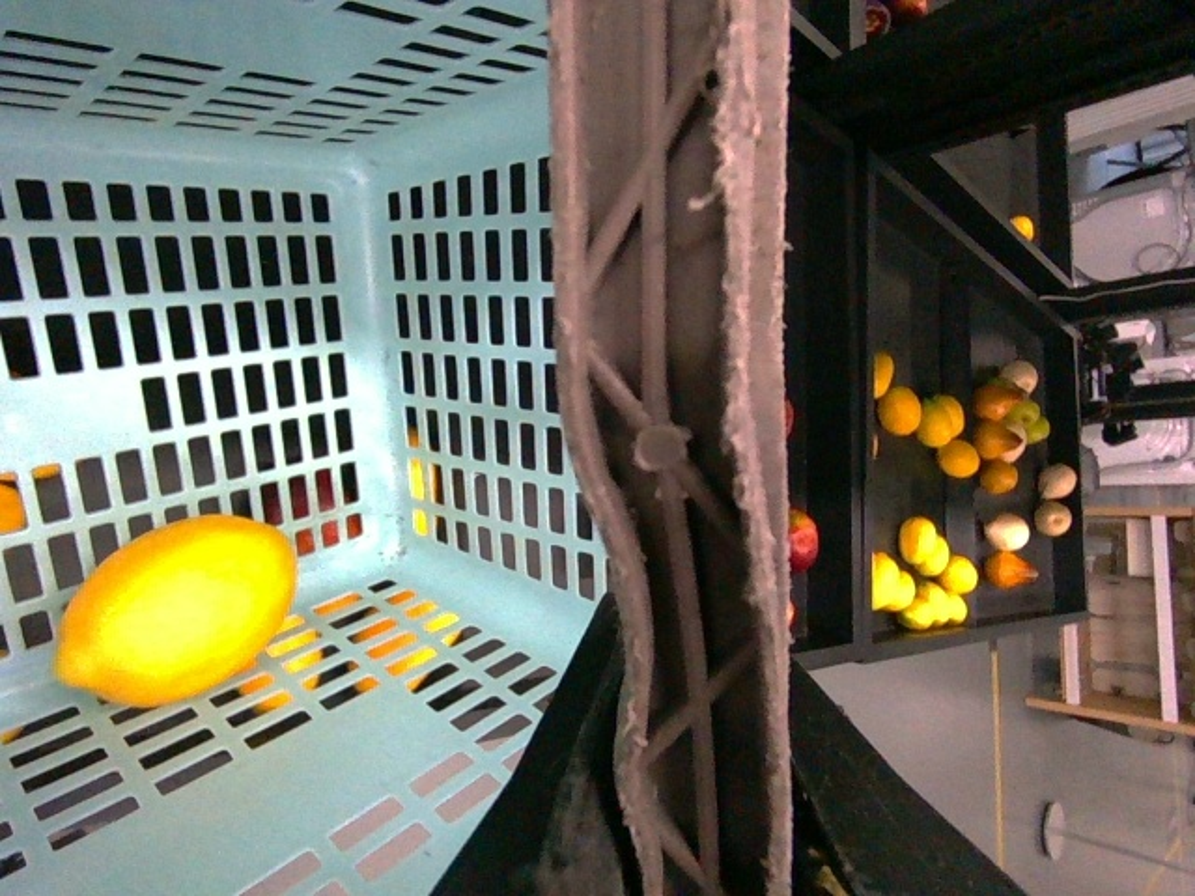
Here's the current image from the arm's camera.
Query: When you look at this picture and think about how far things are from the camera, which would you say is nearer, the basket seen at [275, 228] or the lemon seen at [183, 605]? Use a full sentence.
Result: Of the basket seen at [275, 228] and the lemon seen at [183, 605], nearest the camera position is the lemon.
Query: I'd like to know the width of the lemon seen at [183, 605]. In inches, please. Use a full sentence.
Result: The width across the lemon seen at [183, 605] works out to 2.3 inches.
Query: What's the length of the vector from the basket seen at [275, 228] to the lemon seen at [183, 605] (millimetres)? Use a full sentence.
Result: Between the basket seen at [275, 228] and the lemon seen at [183, 605], the distance is 155 millimetres.
